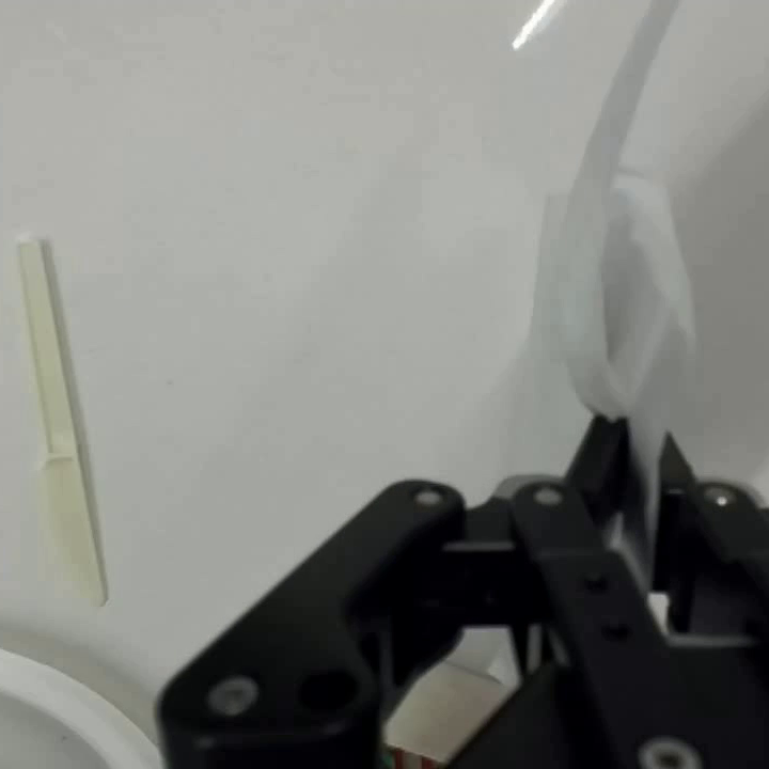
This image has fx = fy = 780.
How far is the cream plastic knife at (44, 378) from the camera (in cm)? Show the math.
Actual size ≈ 14.0 cm
Endpoints: (21, 241), (80, 588)
Size in the image = √((80 - 21)² + (588 - 241)²) = 352 px
Depth = focal length · actual size / size in the image = 780 · 14.0 / 352 = 31.0 cm
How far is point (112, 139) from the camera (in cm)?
27.9
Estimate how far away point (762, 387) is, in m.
0.34
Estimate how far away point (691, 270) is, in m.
0.33
